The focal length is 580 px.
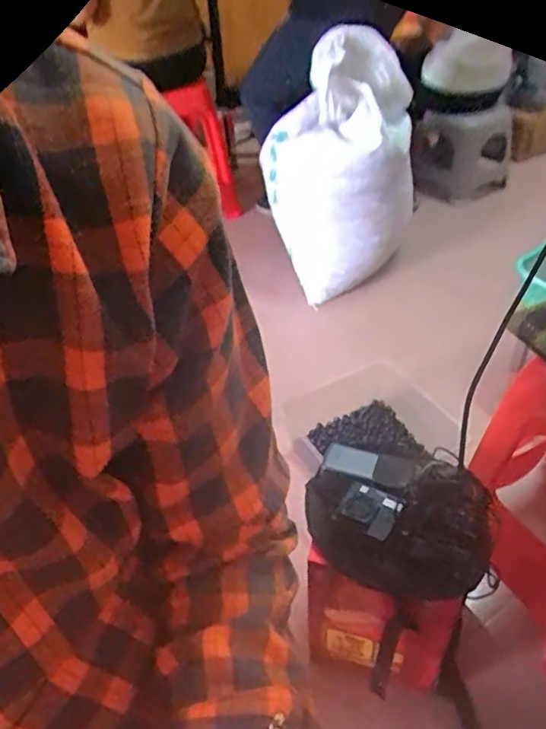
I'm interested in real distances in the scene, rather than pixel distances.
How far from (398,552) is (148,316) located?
62.5 cm

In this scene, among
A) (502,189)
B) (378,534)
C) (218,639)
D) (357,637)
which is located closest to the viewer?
(218,639)

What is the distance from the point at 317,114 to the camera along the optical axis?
149.3cm

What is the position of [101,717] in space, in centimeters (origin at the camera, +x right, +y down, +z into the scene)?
(-10.1, 20.7, 34.2)

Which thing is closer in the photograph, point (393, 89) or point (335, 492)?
point (335, 492)

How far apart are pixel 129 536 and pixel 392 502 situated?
0.538m

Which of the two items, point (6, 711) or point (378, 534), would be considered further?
point (378, 534)

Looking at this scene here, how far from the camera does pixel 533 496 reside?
1.329 metres

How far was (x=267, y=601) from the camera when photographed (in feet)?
1.194

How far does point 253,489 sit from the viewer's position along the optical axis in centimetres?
33.4

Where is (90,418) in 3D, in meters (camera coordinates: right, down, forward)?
(-0.072, 0.021, 0.228)

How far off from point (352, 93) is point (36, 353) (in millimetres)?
1437

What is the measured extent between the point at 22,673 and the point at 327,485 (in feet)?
1.926

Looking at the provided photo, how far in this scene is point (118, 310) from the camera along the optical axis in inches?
8.26

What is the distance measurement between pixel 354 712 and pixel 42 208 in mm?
973

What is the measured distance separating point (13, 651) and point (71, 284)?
0.587 ft

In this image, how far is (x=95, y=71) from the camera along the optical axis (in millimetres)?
209

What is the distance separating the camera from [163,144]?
213 mm

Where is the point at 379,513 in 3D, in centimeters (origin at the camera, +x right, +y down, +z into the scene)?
(14.2, 19.8, 77.4)

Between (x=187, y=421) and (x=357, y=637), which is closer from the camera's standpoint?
(x=187, y=421)

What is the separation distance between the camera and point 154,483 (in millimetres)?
297

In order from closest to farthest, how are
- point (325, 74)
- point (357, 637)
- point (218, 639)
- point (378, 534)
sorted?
1. point (218, 639)
2. point (378, 534)
3. point (357, 637)
4. point (325, 74)

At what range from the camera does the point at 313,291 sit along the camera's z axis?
5.575ft
